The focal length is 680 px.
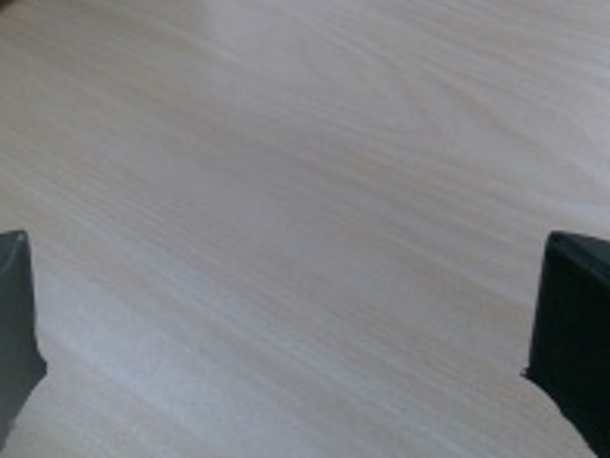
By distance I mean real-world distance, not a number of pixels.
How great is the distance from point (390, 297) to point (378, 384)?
27mm

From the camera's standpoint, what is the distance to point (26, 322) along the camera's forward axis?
90 millimetres

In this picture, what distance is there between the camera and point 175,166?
0.215 metres

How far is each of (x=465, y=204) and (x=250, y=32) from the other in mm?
103

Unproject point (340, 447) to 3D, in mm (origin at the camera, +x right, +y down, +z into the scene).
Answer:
(8, 54, 170)

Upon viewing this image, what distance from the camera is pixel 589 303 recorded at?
93 mm

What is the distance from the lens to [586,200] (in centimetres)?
22.1

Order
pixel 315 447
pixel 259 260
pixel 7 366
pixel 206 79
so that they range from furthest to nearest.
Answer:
pixel 206 79, pixel 259 260, pixel 315 447, pixel 7 366

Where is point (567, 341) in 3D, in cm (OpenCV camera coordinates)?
(3.6, 1.6, 9.9)

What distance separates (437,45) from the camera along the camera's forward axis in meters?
0.257

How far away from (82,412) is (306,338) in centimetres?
6.2

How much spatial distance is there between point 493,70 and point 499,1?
40mm

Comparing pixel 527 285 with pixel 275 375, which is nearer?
pixel 275 375

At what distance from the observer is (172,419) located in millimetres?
169

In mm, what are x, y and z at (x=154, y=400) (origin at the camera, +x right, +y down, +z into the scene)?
(-39, 44, 171)

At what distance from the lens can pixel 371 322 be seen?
0.190m

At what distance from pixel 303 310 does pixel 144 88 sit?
10.1 centimetres

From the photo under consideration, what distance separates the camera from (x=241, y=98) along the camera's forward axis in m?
0.235

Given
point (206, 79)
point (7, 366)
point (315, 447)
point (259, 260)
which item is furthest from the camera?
point (206, 79)

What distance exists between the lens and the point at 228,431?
0.169 meters

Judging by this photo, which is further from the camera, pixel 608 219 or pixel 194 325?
pixel 608 219

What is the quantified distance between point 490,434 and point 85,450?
0.332ft

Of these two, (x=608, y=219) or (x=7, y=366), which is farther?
(x=608, y=219)
